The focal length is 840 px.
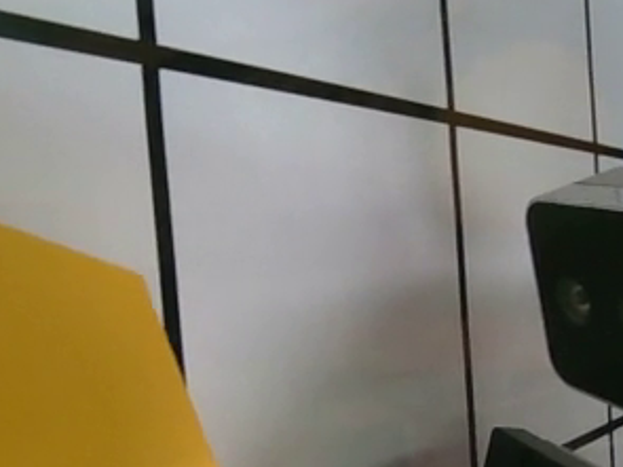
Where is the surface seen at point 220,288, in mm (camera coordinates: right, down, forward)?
(-17, 10, 154)

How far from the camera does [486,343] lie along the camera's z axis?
22.8 cm

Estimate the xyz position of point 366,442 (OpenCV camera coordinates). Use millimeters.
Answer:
(12, 47, 183)

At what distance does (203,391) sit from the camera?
5.81 inches

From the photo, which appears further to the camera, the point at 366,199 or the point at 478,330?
the point at 478,330

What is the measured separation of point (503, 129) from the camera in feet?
0.808

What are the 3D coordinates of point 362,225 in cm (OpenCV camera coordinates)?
(1.1, -0.2, 18.9)

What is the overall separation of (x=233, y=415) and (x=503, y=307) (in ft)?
0.363

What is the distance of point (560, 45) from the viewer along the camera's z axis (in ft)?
0.925

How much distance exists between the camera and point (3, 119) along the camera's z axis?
0.409 ft

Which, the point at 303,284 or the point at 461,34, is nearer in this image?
the point at 303,284

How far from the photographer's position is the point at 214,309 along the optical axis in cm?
15.2

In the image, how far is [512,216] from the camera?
0.246 metres

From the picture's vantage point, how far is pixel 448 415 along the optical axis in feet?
0.688

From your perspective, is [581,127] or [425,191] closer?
[425,191]

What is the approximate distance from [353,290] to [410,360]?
0.027 meters

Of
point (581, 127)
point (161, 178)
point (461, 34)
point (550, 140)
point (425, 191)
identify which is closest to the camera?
point (161, 178)

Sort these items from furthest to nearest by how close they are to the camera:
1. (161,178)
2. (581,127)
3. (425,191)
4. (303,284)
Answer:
(581,127)
(425,191)
(303,284)
(161,178)

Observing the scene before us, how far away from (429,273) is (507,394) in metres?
0.052

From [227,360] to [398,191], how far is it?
0.069m

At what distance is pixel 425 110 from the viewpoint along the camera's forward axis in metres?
0.214

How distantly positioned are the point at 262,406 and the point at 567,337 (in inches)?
2.43

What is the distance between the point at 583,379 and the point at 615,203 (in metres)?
0.038
